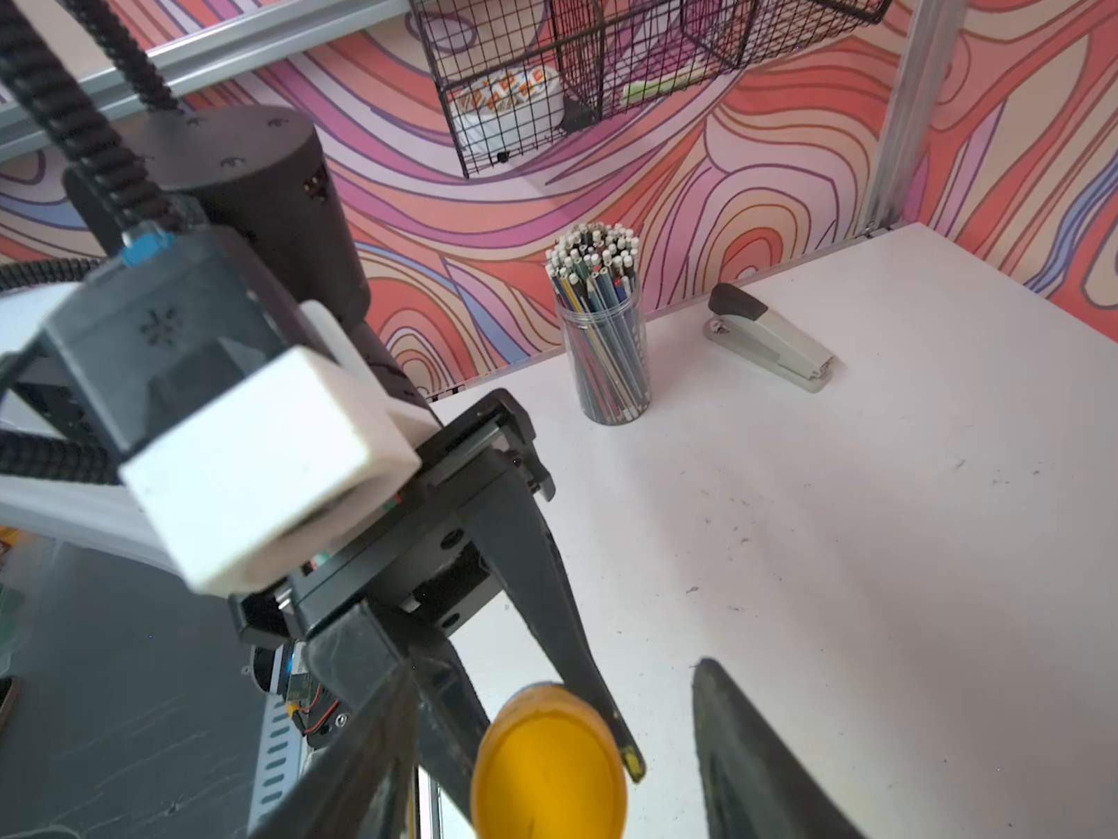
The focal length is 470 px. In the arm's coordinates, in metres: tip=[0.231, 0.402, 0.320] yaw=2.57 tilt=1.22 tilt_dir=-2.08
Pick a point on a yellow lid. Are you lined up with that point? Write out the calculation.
Yellow lid: at (549, 782)
Spot straight below the gripper: (572, 707)
Gap right in the image ~ -0.005 m
Gap up in the image ~ -0.012 m
Image right, in the arm's axes = (cos(yaw), sin(yaw)) = (cos(2.57), sin(2.57)) = (-0.841, 0.541)
Image up, in the arm's axes = (-sin(yaw), cos(yaw)) = (-0.541, -0.841)
Move = gap right * image right + gap up * image up = -0.005 * (-0.841, 0.541) + (-0.012) * (-0.541, -0.841) = (0.011, 0.007) m
Target = tip + move = (0.231, 0.402) + (0.011, 0.007) = (0.242, 0.409) m
Length of the move = sqrt(0.011**2 + 0.007**2) = 0.013 m
Lined up (within 0.02 m)? 0.013 < 0.02, so yes
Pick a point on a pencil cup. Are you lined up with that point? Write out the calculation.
Pencil cup: at (605, 336)
Spot straight below the gripper: (572, 707)
Gap right in the image ~ 0.011 m
Gap up in the image ~ 0.333 m
Image right, in the arm's axes = (cos(yaw), sin(yaw)) = (cos(2.57), sin(2.57)) = (-0.841, 0.541)
Image up, in the arm's axes = (-sin(yaw), cos(yaw)) = (-0.541, -0.841)
Move = gap right * image right + gap up * image up = 0.011 * (-0.841, 0.541) + 0.333 * (-0.541, -0.841) = (-0.189, -0.274) m
Target = tip + move = (0.231, 0.402) + (-0.189, -0.274) = (0.042, 0.128) m
Length of the move = sqrt((-0.189)**2 + (-0.274)**2) = 0.333 m
Lined up (within 0.02 m)? 0.333 >= 0.02, so no
